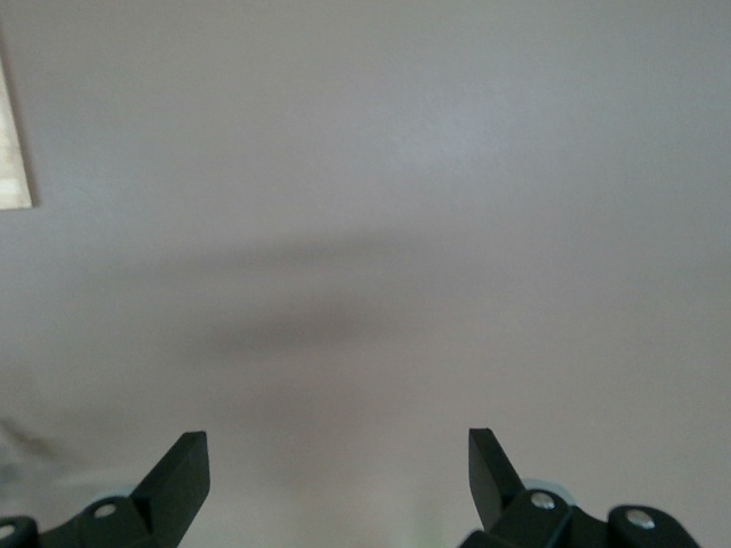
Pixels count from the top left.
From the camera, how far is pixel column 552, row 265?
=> 545 mm
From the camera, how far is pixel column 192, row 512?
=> 135 mm
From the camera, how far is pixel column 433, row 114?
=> 516 mm
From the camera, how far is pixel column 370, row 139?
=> 525 mm
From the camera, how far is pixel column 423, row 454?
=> 606 mm
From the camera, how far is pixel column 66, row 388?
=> 612 mm
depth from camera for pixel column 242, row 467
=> 623 mm
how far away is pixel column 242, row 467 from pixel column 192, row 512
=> 542 mm
